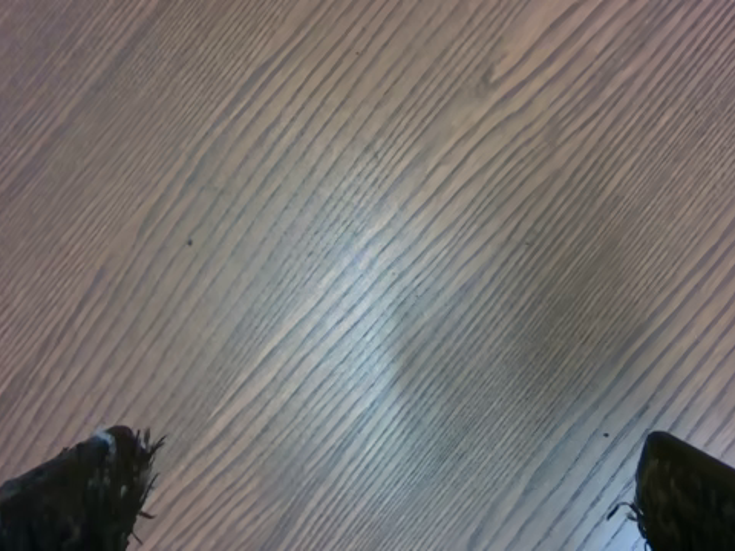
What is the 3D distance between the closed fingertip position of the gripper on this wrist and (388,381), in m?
0.21

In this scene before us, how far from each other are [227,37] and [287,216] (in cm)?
12.9

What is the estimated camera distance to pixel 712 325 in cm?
27.4

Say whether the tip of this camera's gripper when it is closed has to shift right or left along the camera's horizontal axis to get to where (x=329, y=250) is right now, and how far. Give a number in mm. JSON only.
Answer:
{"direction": "left", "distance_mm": 29}

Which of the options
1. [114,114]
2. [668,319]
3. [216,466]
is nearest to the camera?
[668,319]

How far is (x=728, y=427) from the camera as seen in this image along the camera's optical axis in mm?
270

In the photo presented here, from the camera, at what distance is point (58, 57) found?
1.157ft

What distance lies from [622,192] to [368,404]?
0.20 metres

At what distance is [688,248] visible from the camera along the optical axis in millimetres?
279

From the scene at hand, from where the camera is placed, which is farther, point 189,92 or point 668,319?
point 189,92

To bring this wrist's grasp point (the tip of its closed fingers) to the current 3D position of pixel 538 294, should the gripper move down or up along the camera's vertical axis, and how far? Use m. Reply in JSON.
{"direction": "up", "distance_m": 0.023}

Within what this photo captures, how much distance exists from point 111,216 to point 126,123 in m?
0.06

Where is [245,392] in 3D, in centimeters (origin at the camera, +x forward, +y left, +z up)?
(31.7, 7.6, -7.3)

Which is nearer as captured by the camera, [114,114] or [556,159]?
[556,159]

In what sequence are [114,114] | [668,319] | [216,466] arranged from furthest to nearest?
[114,114] → [216,466] → [668,319]

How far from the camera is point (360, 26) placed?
32.0 centimetres

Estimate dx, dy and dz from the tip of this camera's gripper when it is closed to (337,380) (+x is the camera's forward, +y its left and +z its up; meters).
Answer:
(0.213, 0.024, -0.030)

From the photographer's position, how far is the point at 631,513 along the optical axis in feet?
0.90

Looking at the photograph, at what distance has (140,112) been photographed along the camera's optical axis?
34.0 centimetres

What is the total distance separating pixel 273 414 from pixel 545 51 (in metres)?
0.28

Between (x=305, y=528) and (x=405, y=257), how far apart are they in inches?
6.95

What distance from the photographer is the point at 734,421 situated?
0.27 metres

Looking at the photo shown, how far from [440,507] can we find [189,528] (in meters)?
0.16

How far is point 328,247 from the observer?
314mm

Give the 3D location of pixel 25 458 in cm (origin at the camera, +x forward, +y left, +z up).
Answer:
(33.8, 22.3, -12.0)

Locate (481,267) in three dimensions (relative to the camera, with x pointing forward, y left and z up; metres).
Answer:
(0.298, -0.070, 0.005)

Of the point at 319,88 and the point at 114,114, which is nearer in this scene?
the point at 319,88
